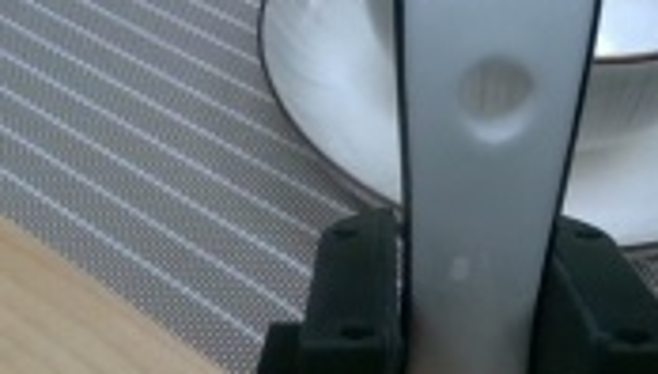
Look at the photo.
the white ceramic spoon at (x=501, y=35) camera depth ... 8 cm
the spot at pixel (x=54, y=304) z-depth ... 24 cm
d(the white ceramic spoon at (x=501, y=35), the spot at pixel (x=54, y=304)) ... 19 cm
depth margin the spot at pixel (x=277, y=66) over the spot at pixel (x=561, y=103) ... 18 cm
